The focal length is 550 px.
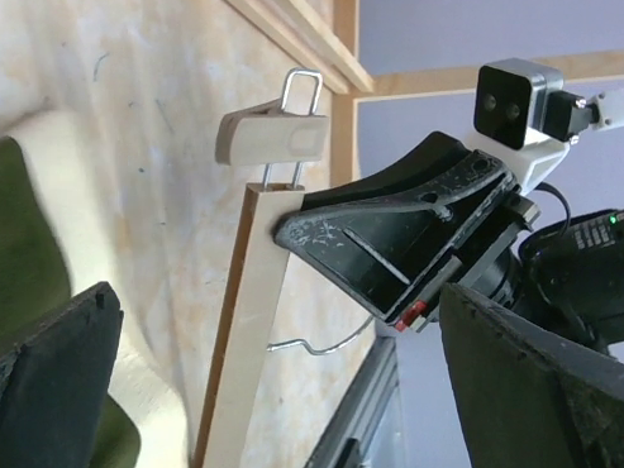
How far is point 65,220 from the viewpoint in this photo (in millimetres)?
227

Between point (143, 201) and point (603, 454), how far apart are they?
259 millimetres

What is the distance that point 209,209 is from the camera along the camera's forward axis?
35.6 cm

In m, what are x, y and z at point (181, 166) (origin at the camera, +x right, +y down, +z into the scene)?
(-0.080, -0.041, 0.328)

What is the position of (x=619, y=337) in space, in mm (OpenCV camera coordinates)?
(178, 60, 327)

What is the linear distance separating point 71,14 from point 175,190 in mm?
112

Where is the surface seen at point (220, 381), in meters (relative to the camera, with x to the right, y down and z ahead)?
(-0.046, 0.074, 0.272)

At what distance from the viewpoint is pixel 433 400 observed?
82.4 cm

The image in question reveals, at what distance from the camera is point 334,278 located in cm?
27.1

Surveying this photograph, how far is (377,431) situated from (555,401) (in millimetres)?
674

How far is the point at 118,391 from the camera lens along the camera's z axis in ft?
0.828

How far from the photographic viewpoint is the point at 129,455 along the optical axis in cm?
25.5

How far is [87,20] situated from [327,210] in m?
0.148

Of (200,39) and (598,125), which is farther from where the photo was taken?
(200,39)

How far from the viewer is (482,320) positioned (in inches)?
4.69

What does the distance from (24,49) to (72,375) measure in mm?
170

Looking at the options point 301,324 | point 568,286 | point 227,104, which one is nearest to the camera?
point 568,286

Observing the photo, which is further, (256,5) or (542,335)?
(256,5)

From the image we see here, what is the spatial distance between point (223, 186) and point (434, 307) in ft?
0.546

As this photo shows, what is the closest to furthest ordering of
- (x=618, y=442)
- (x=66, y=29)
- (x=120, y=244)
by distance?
(x=618, y=442) → (x=66, y=29) → (x=120, y=244)

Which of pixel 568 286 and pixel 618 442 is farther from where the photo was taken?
pixel 568 286

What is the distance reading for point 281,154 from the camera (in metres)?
0.228

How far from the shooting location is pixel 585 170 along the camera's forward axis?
2.171 ft
